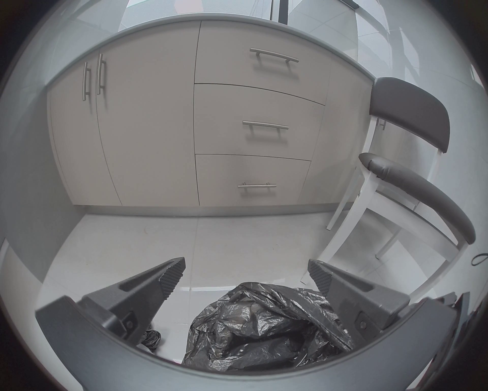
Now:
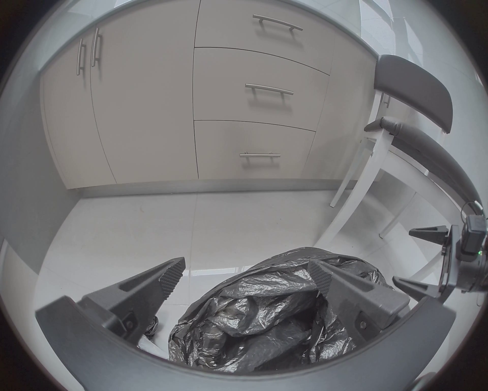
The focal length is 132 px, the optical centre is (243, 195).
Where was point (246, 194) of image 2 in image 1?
[245, 219]
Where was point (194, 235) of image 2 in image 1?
[195, 259]
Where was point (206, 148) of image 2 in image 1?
[206, 179]
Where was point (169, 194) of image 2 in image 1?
[172, 217]
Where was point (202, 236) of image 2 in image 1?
[203, 260]
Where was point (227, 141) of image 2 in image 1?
[226, 173]
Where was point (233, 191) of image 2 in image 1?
[233, 215]
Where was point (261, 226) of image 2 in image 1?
[258, 251]
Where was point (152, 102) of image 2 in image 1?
[156, 136]
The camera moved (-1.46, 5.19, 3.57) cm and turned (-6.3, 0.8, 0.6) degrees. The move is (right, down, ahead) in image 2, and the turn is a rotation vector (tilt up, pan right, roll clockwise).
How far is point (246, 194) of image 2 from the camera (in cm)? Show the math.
Match in image 1: (245, 219)
Lens distortion: small
Corrected for the turn = (245, 219) rotated by (6.3, -0.8, -0.6) degrees = (243, 204)
Parallax in y = 204 - 194 = 10 px
Pixels from centre = 204 - 195 = 9 px
Depth = (focal length * move down - pixels from centre * move ahead) / parallax = (132 * 5.19 - 9 * 3.57) / 10 = (685.08 - 32.13) / 10 = 652.95 / 10 = 65.3 cm
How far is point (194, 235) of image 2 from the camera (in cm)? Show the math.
Match in image 1: (195, 259)
Lens distortion: too large to triangulate
Depth by eye ~ 43.2 cm
